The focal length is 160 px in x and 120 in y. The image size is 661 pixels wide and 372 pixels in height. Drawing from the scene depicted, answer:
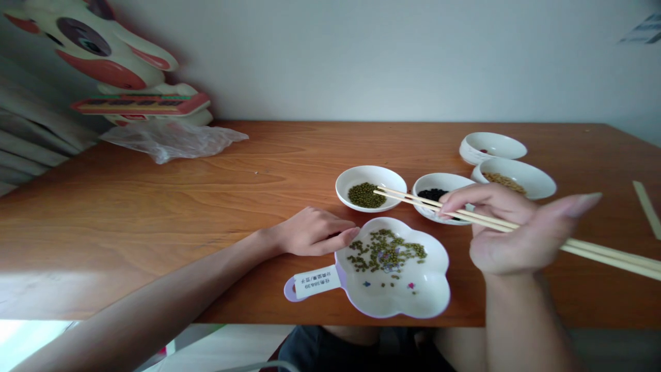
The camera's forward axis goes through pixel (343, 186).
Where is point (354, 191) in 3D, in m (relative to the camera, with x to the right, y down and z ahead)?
(0.021, 0.013, 0.307)

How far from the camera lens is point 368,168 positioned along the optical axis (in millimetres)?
293

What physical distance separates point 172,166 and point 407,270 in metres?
0.563

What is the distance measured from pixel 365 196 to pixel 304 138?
290mm

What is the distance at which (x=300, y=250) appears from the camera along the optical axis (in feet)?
0.695

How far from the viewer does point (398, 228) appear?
248 mm

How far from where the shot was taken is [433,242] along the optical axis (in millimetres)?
221

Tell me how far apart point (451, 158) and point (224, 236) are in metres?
0.511

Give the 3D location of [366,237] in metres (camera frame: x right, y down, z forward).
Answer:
(0.037, 0.107, 0.253)

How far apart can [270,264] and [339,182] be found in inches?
7.47

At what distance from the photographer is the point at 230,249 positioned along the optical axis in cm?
20.9

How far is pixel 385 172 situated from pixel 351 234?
155 mm

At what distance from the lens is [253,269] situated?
8.76 inches

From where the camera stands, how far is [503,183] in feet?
1.022

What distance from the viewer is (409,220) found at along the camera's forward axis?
0.289m

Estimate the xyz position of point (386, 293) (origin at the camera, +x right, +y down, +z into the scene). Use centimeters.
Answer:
(5.6, 18.1, 20.5)

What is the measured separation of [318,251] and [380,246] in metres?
0.099

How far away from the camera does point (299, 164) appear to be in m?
0.380
